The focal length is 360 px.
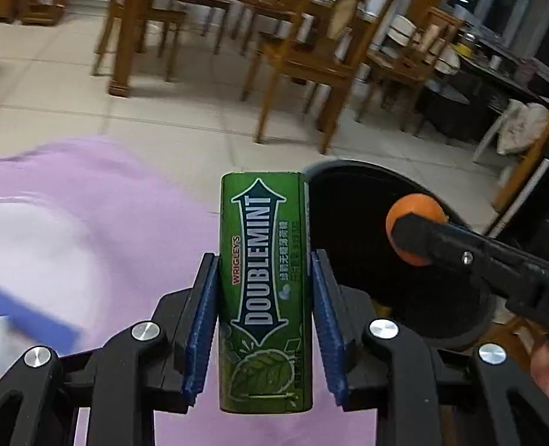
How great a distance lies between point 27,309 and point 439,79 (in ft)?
10.077

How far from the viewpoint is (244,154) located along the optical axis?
1769 mm

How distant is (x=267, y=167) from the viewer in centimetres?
176.0

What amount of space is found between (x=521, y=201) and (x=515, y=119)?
94.3 centimetres

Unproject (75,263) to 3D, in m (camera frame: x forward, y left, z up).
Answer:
(0.237, 0.144, -0.033)

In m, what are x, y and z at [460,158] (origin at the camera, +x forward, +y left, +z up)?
(2.804, -1.602, 0.507)

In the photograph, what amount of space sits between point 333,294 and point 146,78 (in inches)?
88.96

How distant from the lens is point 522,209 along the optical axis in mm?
1821

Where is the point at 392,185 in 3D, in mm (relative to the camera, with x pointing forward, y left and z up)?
(484, -162, 48)

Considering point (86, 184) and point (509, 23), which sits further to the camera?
point (509, 23)

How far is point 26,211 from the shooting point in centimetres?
24.6

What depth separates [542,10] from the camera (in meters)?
3.349

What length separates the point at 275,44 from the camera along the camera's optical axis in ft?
5.921

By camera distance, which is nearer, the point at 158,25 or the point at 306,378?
the point at 306,378

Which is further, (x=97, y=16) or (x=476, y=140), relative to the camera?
(x=476, y=140)

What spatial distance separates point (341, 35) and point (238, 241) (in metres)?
1.768

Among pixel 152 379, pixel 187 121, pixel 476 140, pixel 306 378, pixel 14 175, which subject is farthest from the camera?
pixel 476 140

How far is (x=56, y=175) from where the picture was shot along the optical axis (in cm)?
28.5

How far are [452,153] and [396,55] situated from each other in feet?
3.191

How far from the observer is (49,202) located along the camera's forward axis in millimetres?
261

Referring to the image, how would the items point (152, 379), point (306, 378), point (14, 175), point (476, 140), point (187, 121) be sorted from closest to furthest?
point (152, 379) → point (306, 378) → point (14, 175) → point (187, 121) → point (476, 140)

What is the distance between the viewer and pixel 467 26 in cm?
289.1

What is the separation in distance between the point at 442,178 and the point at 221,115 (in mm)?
1581
